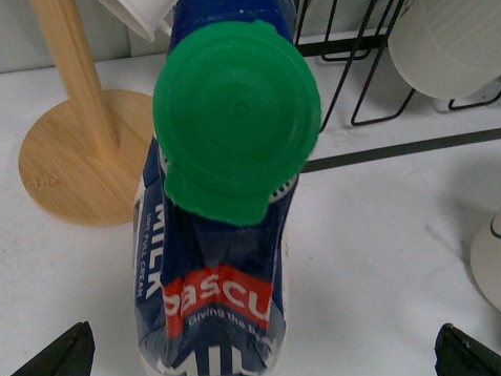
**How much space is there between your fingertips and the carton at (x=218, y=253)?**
About 1 inch.

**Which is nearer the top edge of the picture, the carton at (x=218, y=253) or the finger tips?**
The carton at (x=218, y=253) is nearer the top of the picture than the finger tips.

